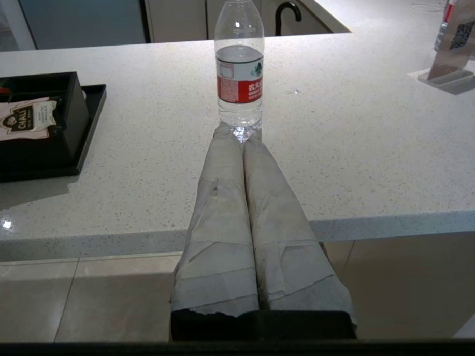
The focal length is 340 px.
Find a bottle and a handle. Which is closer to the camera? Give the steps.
Bottle: at (240, 29), depth ≈ 39.9 cm
Handle: at (286, 4), depth ≈ 110.3 cm
Comparison: 39.9 < 110.3
Closer: bottle
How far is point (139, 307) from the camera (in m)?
1.264
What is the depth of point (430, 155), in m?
0.445
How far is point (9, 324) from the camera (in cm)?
122.9
